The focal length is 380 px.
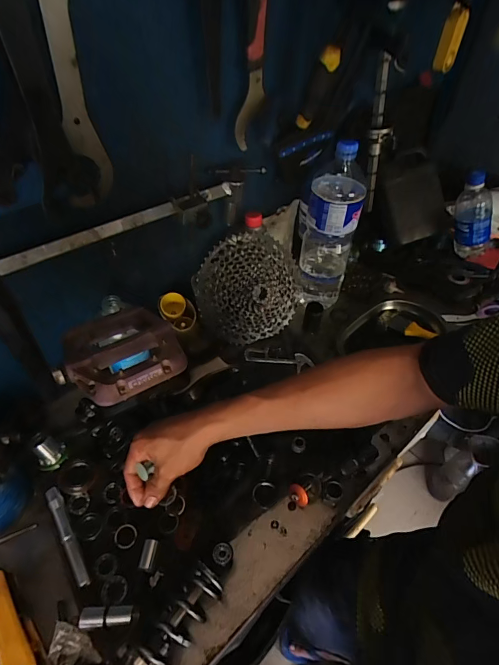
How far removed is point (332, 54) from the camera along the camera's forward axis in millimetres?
517

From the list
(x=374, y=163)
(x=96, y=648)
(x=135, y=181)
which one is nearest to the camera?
(x=96, y=648)

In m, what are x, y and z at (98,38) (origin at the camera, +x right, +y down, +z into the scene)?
(-0.181, -0.352, 0.451)

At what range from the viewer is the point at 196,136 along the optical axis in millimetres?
556

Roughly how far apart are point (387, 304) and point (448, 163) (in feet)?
1.368

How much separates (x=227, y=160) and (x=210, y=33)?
16.4cm

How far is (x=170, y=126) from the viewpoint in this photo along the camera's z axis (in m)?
0.539

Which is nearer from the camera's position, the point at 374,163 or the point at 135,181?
the point at 135,181

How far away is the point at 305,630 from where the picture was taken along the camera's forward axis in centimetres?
64.8

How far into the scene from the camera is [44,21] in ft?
1.147

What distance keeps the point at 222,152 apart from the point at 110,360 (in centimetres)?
39.7

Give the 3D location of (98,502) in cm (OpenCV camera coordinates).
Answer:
(-20.4, 22.9, 50.7)

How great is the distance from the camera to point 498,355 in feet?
0.959

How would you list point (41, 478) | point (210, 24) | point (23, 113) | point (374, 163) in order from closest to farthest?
point (23, 113)
point (210, 24)
point (41, 478)
point (374, 163)

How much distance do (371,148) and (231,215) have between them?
33.1 cm

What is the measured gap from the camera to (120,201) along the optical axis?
641 mm

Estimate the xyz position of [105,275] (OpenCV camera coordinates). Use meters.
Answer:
(-0.207, -0.082, 0.541)

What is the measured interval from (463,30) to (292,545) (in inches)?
39.85

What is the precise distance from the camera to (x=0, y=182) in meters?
0.382

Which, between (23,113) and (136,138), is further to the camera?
(136,138)

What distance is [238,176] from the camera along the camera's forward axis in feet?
1.968

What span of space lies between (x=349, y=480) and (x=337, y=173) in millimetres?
481
